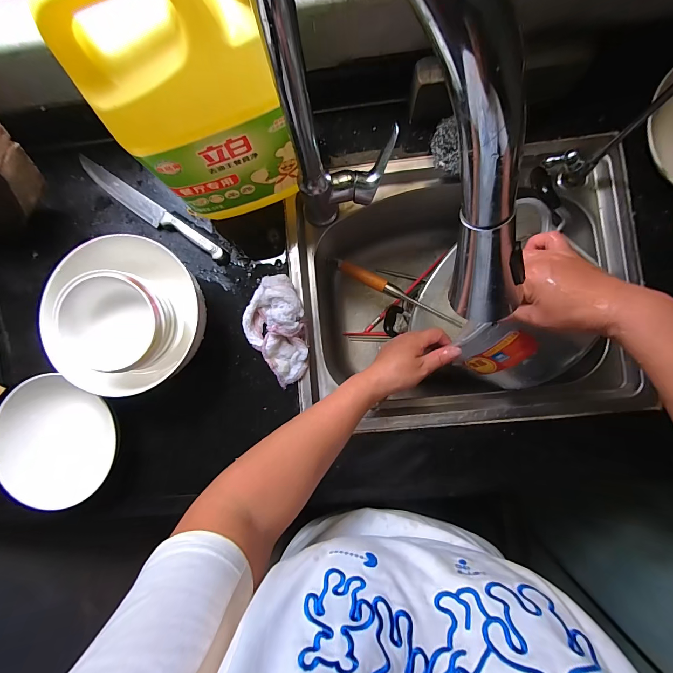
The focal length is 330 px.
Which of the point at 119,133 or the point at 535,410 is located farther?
the point at 535,410

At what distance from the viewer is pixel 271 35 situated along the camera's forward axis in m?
0.222

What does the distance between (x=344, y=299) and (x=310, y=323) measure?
183 millimetres

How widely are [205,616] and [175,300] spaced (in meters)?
0.352

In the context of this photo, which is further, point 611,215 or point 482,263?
point 611,215

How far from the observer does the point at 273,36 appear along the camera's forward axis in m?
0.223

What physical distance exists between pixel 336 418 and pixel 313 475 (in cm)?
6.4

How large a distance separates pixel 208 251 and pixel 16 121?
0.296m

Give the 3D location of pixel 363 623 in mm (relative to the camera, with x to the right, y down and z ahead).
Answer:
(17, 176, 199)

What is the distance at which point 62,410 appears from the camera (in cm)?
46.2

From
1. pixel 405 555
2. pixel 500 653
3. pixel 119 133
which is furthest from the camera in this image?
pixel 119 133

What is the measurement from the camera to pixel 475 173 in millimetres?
160

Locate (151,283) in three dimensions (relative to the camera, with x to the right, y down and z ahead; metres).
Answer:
(-0.232, -0.066, 0.410)

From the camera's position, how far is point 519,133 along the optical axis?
0.142 m

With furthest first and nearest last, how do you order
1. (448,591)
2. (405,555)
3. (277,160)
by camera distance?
(277,160) > (405,555) > (448,591)

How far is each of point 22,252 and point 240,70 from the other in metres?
0.459

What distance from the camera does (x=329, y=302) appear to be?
0.625 meters

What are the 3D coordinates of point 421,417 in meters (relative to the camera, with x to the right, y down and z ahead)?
(0.121, 0.115, 0.463)

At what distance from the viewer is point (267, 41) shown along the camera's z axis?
0.740ft

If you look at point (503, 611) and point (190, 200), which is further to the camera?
point (190, 200)

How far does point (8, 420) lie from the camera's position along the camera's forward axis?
0.446m

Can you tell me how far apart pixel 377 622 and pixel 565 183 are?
0.592 metres

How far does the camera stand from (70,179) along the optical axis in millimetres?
504
